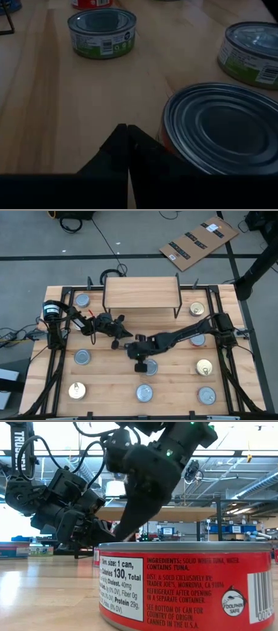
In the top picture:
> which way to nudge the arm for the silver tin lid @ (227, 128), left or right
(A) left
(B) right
B
